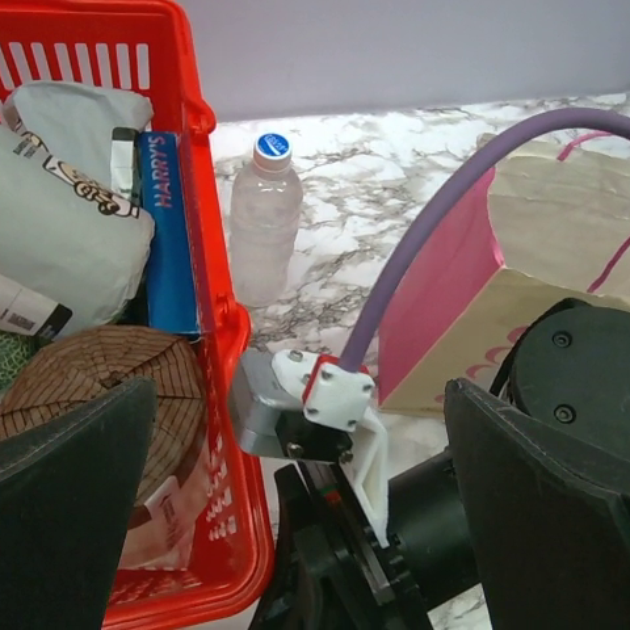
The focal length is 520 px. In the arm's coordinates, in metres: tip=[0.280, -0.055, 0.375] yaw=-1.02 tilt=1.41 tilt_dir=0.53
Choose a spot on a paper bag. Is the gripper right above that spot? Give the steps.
Paper bag: at (547, 230)
Going straight down, the gripper lands at: (246, 545)
Gap right in the image ≈ 0.237 m
Gap up in the image ≈ 0.236 m
Image right, in the arm's axes = (cos(yaw), sin(yaw)) = (cos(-1.02), sin(-1.02)) = (0.523, -0.852)
Image up, in the arm's axes = (-sin(yaw), cos(yaw)) = (0.852, 0.523)
Move = gap right × image right + gap up × image up = 0.237 × (0.523, -0.852) + 0.236 × (0.852, 0.523) = (0.325, -0.078) m
New position = tip + move = (0.280, -0.055) + (0.325, -0.078) = (0.605, -0.133) m
Length of the move = √(0.325² + (-0.078)²) = 0.334 m
Lined up (within 0.02 m)? 0.334 ≥ 0.02, so no
